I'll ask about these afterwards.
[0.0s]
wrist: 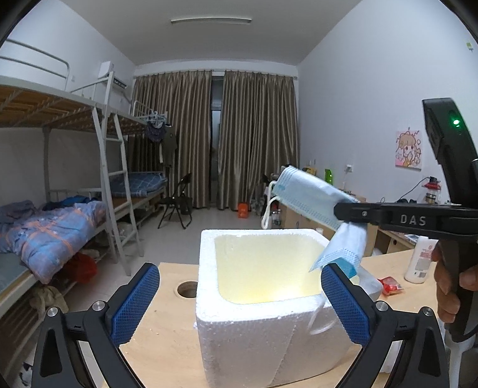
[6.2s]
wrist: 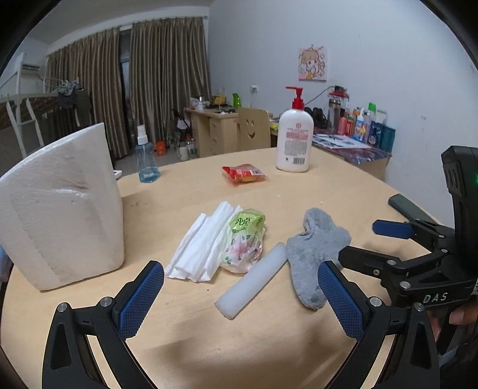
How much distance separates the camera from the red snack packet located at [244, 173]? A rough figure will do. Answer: Estimated at 0.3m.
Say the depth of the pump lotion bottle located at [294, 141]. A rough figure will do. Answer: About 0.4m from the camera.
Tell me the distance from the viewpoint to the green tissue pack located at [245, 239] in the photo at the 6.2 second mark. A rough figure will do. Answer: 0.2m, roughly.
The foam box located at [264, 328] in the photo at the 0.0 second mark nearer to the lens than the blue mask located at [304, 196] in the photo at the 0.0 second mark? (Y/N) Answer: Y
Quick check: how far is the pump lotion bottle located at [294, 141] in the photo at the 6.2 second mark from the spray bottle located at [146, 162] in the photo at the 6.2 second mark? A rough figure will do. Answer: I get 0.3m.
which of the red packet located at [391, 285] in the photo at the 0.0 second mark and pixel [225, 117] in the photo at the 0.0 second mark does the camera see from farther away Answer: Pixel [225, 117] in the photo at the 0.0 second mark is further.
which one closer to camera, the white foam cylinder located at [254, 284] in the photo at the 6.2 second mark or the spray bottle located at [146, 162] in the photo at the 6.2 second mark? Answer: It looks like the white foam cylinder is nearer.
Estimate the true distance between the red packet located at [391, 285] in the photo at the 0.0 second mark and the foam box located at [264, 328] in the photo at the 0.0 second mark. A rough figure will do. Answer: Best guess: 0.4m.
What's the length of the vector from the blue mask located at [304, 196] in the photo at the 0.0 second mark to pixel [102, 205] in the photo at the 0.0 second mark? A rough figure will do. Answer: That's roughly 1.5m.
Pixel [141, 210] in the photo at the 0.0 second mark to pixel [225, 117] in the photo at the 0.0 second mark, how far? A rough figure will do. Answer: I'd say 2.2m.
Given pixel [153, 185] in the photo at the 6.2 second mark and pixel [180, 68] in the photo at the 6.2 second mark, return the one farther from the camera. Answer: Pixel [180, 68] in the photo at the 6.2 second mark sits farther back.
